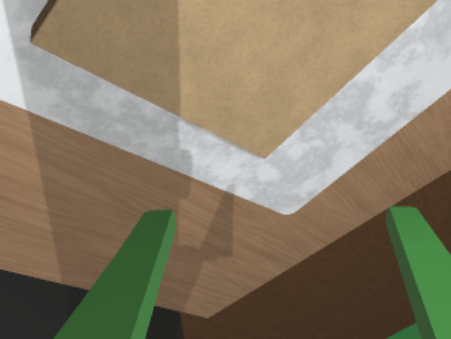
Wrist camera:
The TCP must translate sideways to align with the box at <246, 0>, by 1.0 in left.
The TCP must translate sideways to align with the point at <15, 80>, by 8.3 in left.
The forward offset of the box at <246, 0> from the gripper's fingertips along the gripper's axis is 10.0 in.
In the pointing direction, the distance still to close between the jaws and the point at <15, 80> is 9.3 in.
